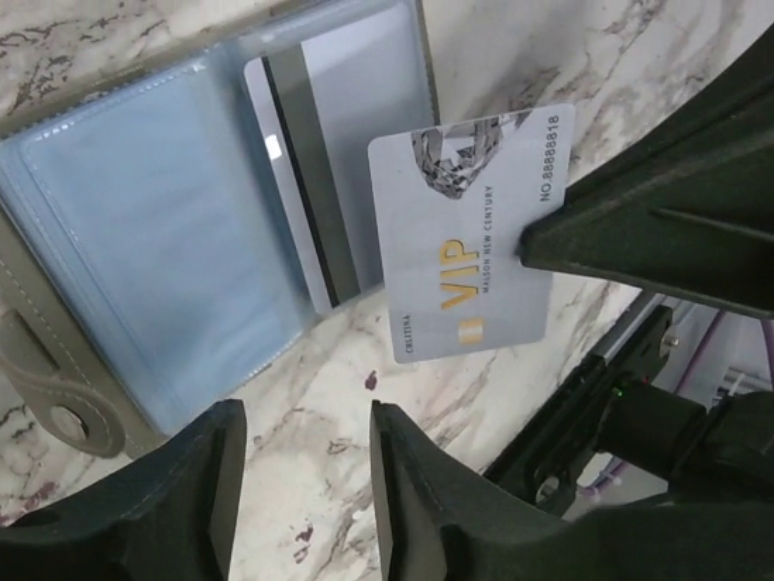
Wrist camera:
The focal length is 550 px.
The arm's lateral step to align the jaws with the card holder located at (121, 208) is 5 cm left.
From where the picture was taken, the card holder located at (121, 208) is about 14 cm away.
